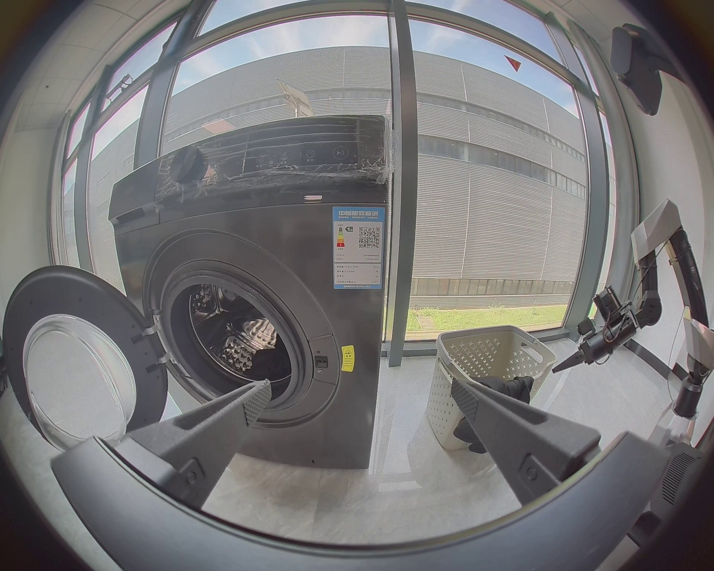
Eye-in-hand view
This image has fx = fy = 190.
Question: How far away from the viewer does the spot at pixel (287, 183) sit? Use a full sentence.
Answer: From the lens, the spot at pixel (287, 183) is about 21.8 cm away.

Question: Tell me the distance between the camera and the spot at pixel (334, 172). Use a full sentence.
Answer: Along the camera's viewing axis, the spot at pixel (334, 172) is 21.3 cm out.

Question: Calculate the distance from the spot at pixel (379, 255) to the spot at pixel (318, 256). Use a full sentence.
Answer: The spot at pixel (379, 255) and the spot at pixel (318, 256) are 8.1 cm apart.

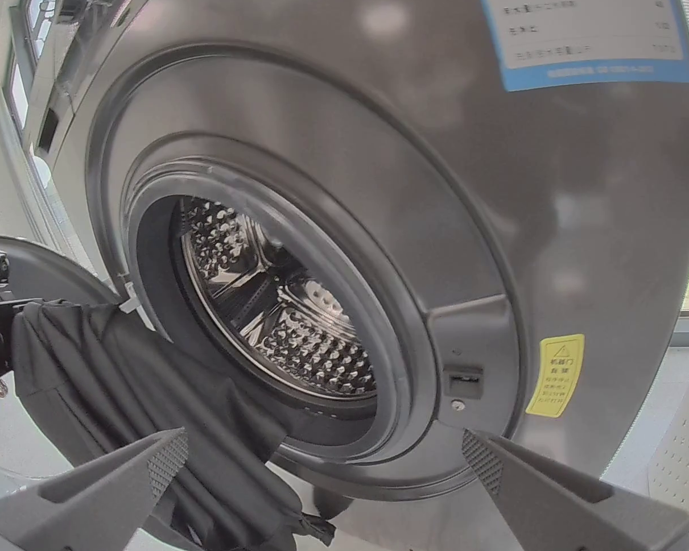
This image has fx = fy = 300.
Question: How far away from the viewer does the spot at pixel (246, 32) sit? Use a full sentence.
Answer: From the lens, the spot at pixel (246, 32) is about 10.3 cm away.

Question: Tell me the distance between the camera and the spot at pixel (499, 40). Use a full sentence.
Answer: Along the camera's viewing axis, the spot at pixel (499, 40) is 7.3 cm out.

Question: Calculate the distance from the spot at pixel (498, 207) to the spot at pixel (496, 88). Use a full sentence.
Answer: The spot at pixel (498, 207) and the spot at pixel (496, 88) are 4.1 cm apart.

